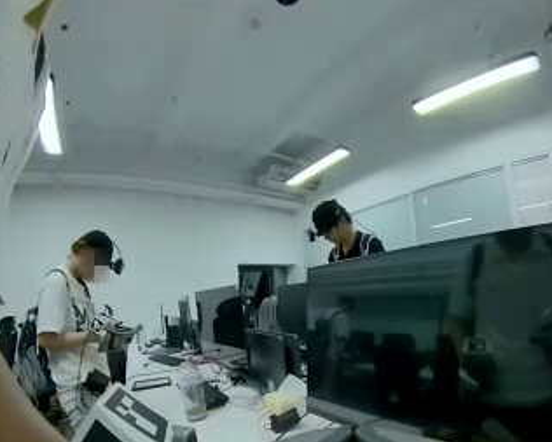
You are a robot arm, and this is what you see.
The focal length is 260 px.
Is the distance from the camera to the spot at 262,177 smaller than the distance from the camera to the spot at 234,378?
no

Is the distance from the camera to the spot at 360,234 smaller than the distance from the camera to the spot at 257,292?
yes

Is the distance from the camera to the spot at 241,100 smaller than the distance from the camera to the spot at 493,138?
no

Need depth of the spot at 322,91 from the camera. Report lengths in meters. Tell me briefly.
I'd estimate 3.01 m.

